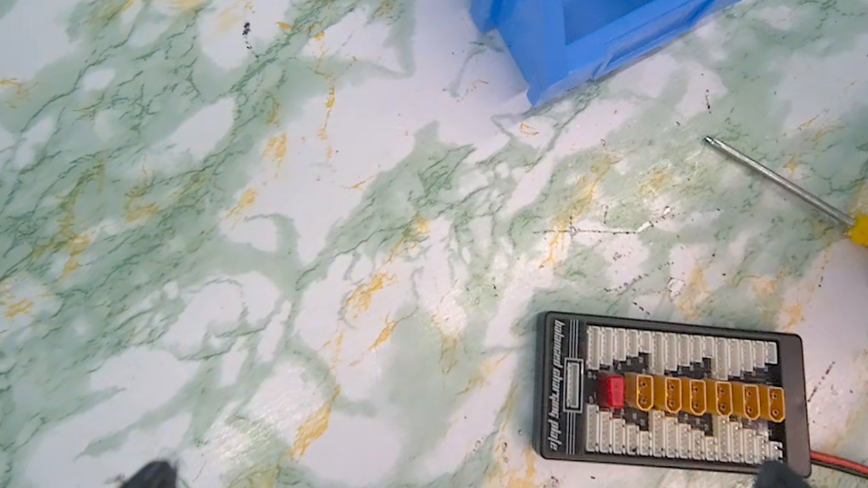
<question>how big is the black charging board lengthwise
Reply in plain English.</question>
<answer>14.1 centimetres end to end.</answer>
